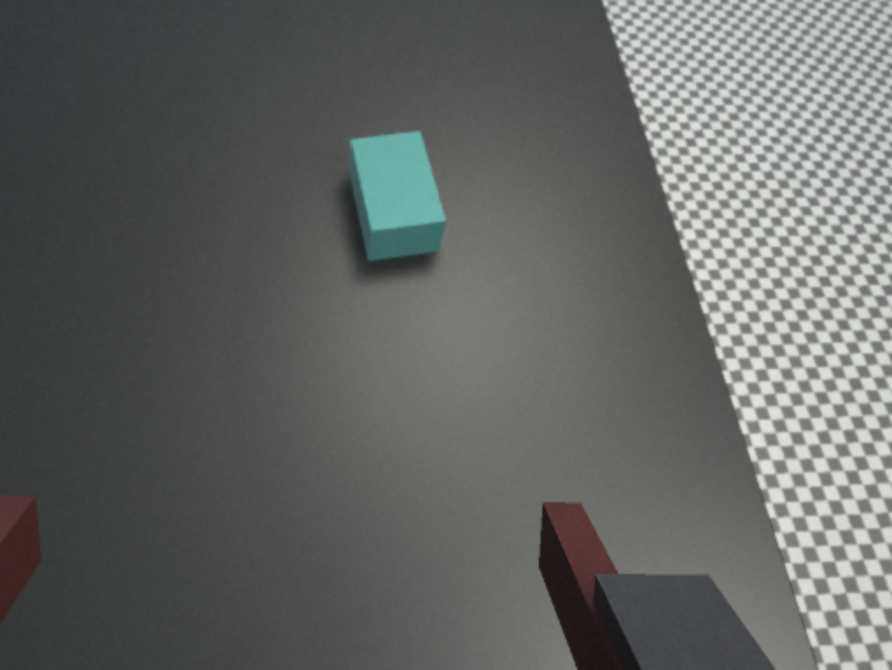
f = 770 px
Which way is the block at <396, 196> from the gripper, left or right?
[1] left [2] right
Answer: 2
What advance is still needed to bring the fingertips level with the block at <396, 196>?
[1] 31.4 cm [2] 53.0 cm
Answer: 1
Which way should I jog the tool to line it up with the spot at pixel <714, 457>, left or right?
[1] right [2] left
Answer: 1
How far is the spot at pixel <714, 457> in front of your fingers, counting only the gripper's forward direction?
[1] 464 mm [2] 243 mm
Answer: 2
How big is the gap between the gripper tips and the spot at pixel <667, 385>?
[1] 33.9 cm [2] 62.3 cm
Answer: 1
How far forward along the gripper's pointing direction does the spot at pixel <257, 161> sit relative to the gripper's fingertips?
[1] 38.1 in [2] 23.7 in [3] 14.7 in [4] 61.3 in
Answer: 3
